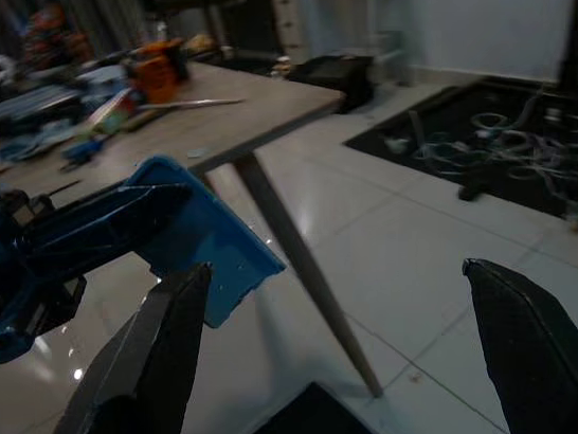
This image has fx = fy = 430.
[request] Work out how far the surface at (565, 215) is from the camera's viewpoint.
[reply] 127.5 centimeters
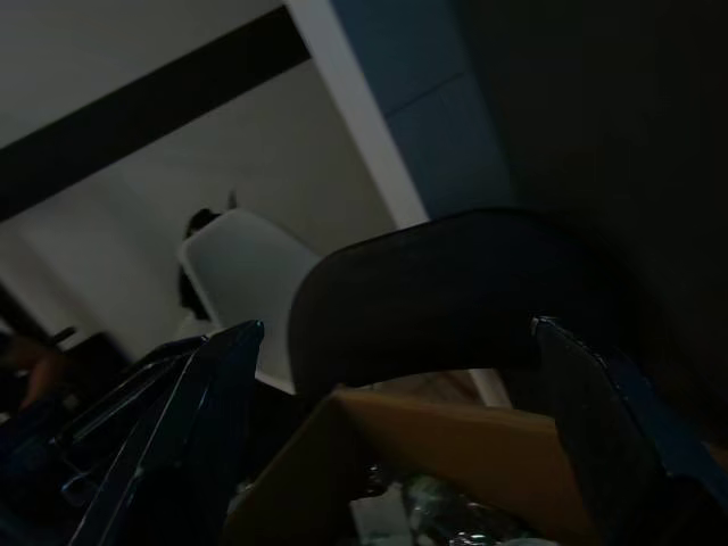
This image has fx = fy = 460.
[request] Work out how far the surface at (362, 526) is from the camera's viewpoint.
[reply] 49.9 centimeters
